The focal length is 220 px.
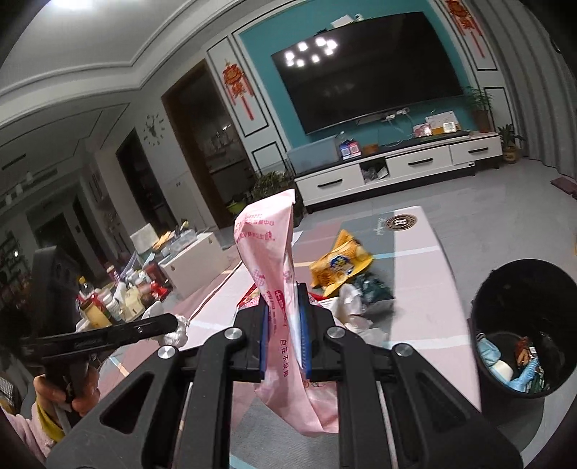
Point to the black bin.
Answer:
(523, 325)

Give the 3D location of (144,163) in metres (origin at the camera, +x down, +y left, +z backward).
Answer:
(-1.153, 2.339, -2.969)

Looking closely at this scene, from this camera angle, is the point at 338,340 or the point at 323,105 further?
the point at 323,105

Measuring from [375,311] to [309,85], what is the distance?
2.114 meters

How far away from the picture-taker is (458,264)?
2.527ft

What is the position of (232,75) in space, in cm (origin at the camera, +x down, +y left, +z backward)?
(-174.3, 59.6, -194.4)

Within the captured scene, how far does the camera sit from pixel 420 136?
1638mm

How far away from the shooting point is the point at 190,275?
1.928 ft

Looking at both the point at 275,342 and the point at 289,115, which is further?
the point at 289,115

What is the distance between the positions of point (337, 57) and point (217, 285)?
2.113 m

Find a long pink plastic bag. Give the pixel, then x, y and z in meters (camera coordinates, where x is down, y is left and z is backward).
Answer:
[271,253], at (0.009, 0.008, -0.109)

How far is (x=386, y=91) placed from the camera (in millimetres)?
1549

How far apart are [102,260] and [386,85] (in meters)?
5.270

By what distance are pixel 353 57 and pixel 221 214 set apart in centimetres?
268.3

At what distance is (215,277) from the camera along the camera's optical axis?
645 millimetres

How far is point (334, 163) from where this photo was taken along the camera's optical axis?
1.855m

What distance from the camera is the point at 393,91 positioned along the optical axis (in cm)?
152.3

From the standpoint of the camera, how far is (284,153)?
224.3 cm
